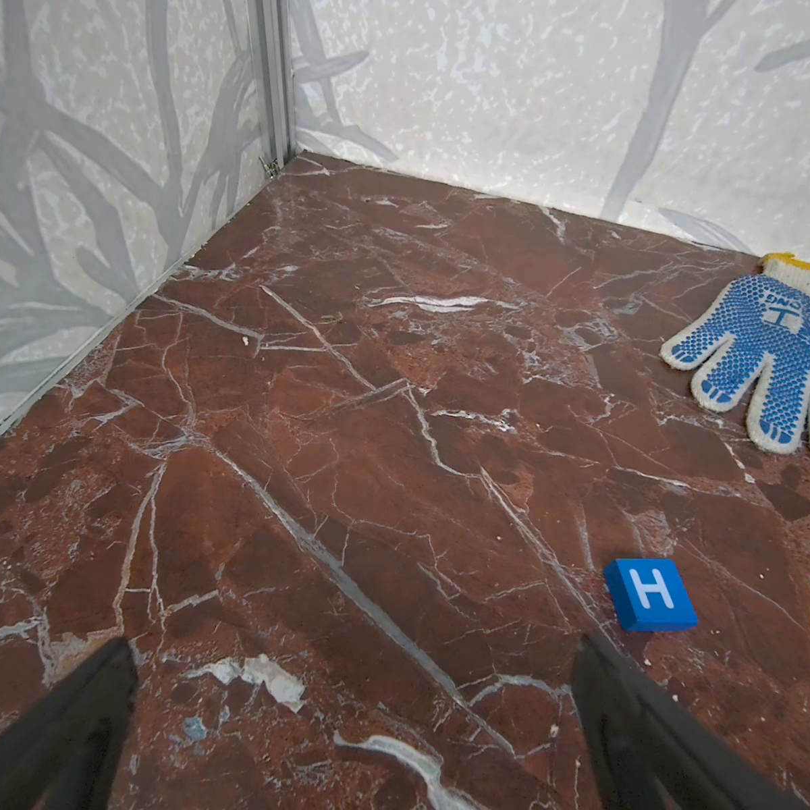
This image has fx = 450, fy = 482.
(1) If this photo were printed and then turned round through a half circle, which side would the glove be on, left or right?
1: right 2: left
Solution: 2
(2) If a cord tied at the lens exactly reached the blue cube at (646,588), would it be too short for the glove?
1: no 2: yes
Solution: 2
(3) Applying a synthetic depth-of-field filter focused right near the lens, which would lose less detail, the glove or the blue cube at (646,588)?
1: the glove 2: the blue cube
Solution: 2
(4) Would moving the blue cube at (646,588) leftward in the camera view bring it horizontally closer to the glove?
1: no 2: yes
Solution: 1
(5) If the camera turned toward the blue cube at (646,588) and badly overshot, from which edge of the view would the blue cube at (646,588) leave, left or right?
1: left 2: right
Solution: 1
